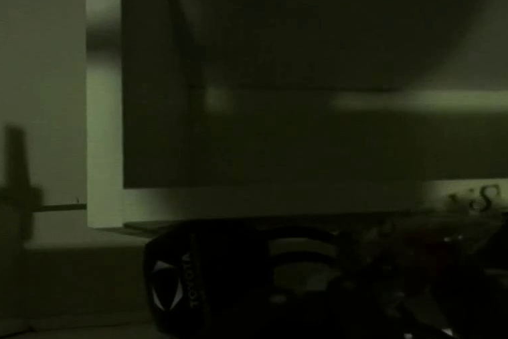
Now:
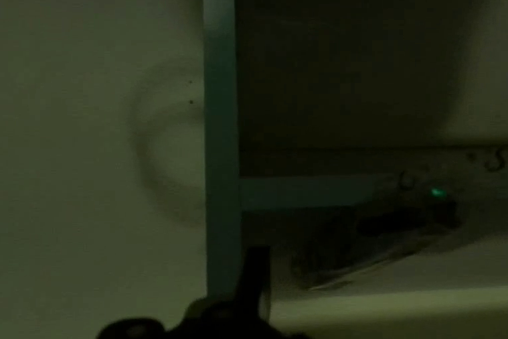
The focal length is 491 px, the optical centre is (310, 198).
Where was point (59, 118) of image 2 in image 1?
out of view
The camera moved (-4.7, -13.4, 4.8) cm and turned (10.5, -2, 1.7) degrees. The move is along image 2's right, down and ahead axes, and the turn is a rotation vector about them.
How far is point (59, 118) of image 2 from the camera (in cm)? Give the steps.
Match in image 1: out of view, so can't triangulate
Depth by eye ~ 47.8 cm
